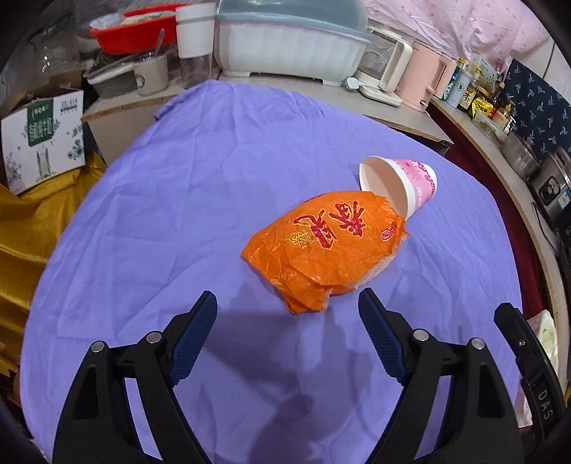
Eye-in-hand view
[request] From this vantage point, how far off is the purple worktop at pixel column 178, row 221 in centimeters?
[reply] Roughly 17.9 cm.
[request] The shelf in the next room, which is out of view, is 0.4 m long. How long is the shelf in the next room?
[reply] 0.4 m
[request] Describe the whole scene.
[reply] A crumpled orange cloth with a red flower pattern lies on a table with a purple-blue surface, with a pink and white cup on its side just behind it. Black gripper fingers reach in from the bottom of the photo. Around the table are cluttered surfaces with plastic containers, jugs, bottles and metal pots.
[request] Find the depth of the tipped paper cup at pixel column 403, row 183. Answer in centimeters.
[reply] Roughly 18.6 cm.
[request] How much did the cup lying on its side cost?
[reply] Can't tell from the photo
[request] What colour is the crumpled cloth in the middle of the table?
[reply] Orange with red flowers
